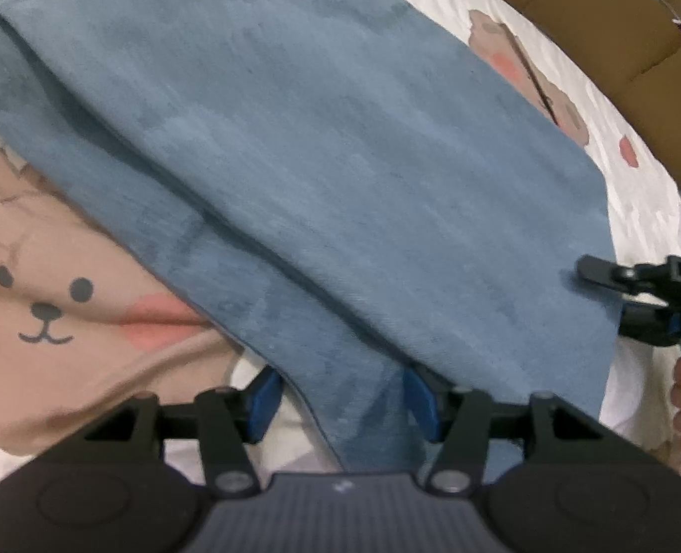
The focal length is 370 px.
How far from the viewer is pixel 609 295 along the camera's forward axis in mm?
222

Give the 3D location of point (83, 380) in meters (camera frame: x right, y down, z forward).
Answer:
(-0.118, 0.047, 0.136)

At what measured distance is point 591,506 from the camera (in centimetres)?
4.3

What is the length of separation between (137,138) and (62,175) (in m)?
0.048

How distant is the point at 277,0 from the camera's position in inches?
6.89

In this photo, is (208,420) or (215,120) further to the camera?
(215,120)

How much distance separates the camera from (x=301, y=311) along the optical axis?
162 mm

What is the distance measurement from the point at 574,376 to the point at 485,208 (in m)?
0.120

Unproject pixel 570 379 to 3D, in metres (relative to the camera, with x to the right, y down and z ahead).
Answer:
(0.140, 0.063, 0.190)

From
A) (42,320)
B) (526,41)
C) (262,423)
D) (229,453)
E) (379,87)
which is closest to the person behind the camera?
(229,453)

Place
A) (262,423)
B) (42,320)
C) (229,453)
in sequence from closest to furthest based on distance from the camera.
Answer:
(229,453) → (262,423) → (42,320)

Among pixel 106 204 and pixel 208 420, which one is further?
pixel 106 204

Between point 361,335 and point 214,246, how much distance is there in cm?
7.7

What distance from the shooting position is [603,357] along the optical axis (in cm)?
20.6

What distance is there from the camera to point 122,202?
0.465 ft

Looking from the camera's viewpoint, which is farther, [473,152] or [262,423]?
[473,152]

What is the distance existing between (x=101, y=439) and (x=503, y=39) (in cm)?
50.9

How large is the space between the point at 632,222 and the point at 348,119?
0.374 meters

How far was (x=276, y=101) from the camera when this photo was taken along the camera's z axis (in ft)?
0.539

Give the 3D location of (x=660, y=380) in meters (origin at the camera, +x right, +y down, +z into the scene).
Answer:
(0.337, 0.109, 0.271)

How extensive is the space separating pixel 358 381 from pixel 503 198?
14.5 cm

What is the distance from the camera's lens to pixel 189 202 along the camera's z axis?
0.150m

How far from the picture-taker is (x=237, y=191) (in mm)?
144
